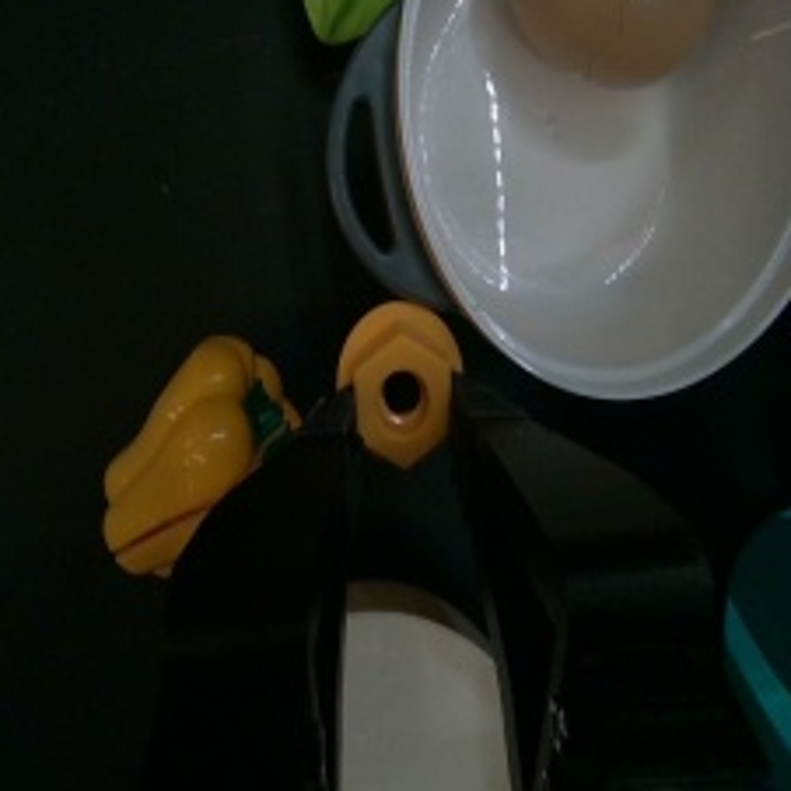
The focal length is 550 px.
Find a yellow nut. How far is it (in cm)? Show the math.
Pixel: (400, 358)
Endpoints: (342, 371), (451, 395)
Apparent size = √((451 − 342)² + (395 − 371)²) = 112 px
Real size ≈ 2.7 cm
Distance = focal length × real size ÷ apparent size = 550 × 2.7 ÷ 112 = 13.3 cm
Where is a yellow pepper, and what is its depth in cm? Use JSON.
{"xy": [215, 421], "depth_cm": 15.4}
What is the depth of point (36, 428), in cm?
19.0
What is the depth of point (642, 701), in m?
0.068
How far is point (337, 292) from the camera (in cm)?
19.6
